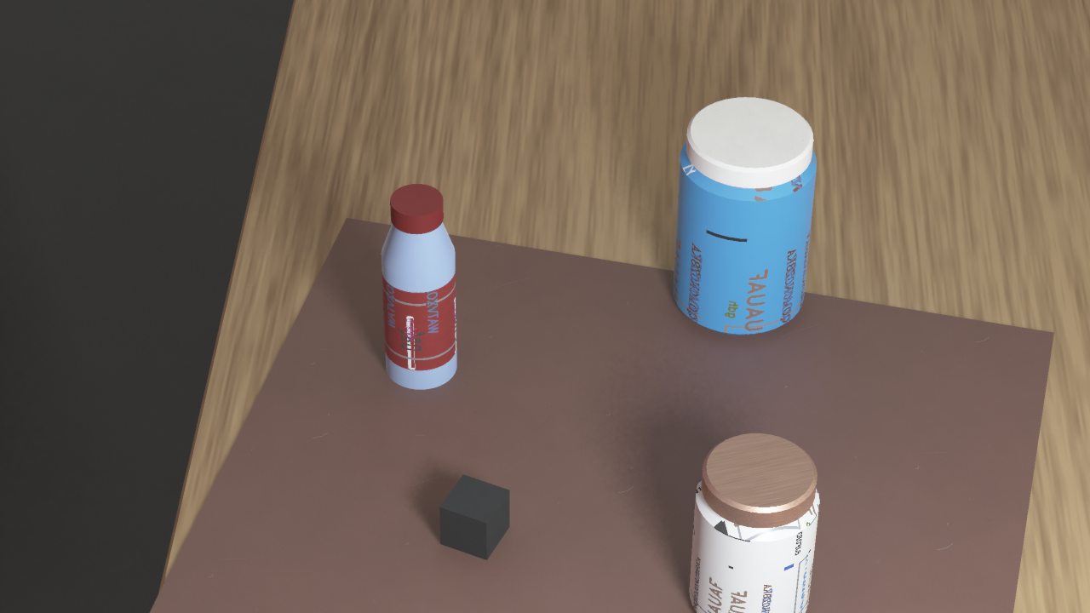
How far back from the lens is the jar near x=743, y=215? [metres]
=> 1.49 m
the depth at the block near x=474, y=517? [metres]
=> 1.39 m
Work out which of the surface at x=59, y=209 and the bottle near x=419, y=290 is closer to the camera.
=> the bottle near x=419, y=290
So how far away from us is the surface at x=771, y=359 in this picture? [metres]
=> 1.54 m
What's the depth to the surface at x=285, y=69? [metres]
=> 1.77 m
Find the distance between the surface at x=899, y=161 and the camera. [metres]
=> 1.69 m
